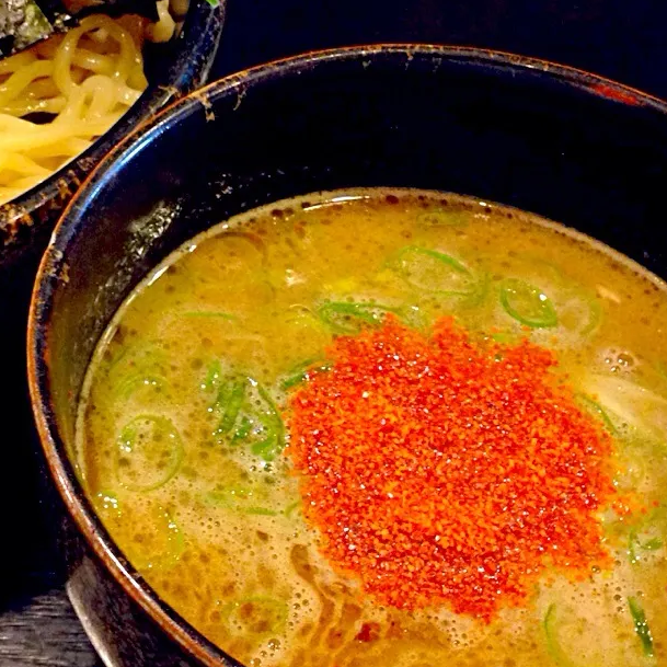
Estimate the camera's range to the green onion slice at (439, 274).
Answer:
approx. 268 mm
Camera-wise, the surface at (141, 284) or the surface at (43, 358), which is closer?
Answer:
the surface at (43, 358)
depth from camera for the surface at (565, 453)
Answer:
approx. 245 mm
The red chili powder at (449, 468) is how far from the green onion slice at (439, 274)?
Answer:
approx. 39 mm
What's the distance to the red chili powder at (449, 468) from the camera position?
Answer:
approx. 241 mm
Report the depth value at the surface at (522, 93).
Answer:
approx. 257 mm
